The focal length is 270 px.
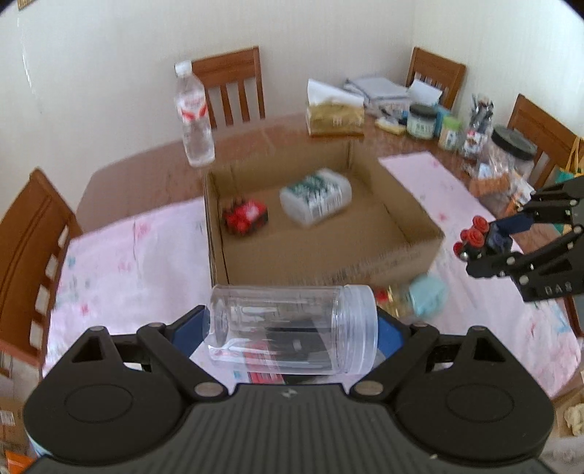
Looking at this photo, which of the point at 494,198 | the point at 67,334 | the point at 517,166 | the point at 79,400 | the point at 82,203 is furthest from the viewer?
the point at 82,203

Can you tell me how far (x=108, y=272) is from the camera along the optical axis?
35.6 centimetres

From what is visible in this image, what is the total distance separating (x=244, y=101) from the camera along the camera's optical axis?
3.773 feet

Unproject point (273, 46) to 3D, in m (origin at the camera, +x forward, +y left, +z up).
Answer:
(1.044, 0.075, 0.950)

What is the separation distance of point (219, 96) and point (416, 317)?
1.23 m

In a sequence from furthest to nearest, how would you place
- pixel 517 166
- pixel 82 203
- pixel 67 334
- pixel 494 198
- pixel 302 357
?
pixel 82 203, pixel 494 198, pixel 517 166, pixel 67 334, pixel 302 357

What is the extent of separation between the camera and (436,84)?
1116mm

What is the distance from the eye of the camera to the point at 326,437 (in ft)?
0.14

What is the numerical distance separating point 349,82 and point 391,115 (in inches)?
31.82

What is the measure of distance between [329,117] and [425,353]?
1.921 feet

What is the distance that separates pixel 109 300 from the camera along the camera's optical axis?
32.2cm

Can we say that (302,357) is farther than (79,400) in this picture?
Yes

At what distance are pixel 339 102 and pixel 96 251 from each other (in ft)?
1.91

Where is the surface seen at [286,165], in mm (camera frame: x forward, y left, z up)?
(431, 4, 130)

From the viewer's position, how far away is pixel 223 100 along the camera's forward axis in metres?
1.12

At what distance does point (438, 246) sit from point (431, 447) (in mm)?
278

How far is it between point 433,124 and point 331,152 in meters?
0.32

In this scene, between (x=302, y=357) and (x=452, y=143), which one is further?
(x=452, y=143)

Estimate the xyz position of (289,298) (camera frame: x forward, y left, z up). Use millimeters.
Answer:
(138, -1, -27)

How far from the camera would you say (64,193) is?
1140 millimetres

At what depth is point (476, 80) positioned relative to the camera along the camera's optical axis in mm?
883

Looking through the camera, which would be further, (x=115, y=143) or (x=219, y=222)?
(x=115, y=143)

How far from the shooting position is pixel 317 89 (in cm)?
53.1
